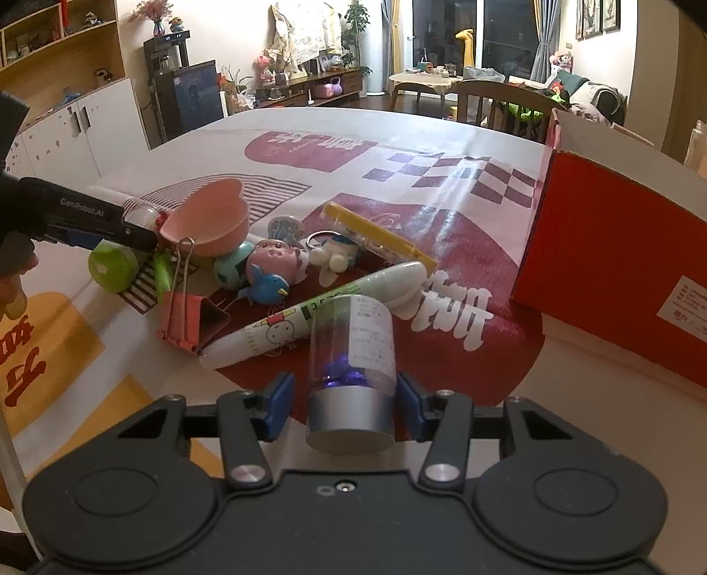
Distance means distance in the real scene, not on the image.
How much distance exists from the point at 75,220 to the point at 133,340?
0.305ft

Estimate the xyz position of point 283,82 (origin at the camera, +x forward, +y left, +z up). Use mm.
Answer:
(2778, 654, 2223)

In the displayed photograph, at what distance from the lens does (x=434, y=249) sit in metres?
0.241

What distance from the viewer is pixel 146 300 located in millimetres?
225

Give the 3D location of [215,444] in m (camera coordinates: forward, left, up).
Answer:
(0.146, 0.067, -0.072)

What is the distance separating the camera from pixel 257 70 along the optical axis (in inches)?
102.53

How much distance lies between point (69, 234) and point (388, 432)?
0.793 feet

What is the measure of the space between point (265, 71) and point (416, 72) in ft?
5.719

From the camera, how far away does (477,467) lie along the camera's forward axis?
5.17 inches

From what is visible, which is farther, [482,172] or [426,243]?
[482,172]

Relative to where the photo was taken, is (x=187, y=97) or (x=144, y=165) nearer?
(x=144, y=165)

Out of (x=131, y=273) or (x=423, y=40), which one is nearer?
(x=131, y=273)

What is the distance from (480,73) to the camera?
1.862 metres

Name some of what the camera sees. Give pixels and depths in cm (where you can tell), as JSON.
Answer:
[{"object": "red box", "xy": [619, 266], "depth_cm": 13.9}, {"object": "white marker", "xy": [306, 317]}, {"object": "pink binder clip", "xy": [186, 314], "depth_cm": 17.5}, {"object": "silver cap", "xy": [351, 415], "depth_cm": 12.0}]

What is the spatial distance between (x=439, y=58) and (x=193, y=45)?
3296 mm

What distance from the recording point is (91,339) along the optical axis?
19.8 centimetres

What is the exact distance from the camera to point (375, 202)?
1.012 ft

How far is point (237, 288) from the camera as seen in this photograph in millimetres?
216
